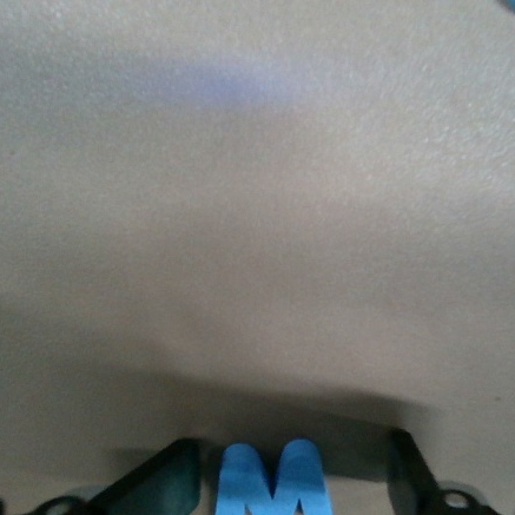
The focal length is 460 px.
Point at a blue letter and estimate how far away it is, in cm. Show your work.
Location: (299, 480)
Edge pixels: (218, 493), (326, 483)
Span in the image = √((326 − 218)² + (493 − 483)²) = 108 px
Real span ≈ 3.1 cm
Distance = focal length × real span / span in the image = 460 × 3.1 / 108 = 13.2 cm
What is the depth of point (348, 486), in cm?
15.2
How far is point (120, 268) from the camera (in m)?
0.12
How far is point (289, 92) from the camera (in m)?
0.11
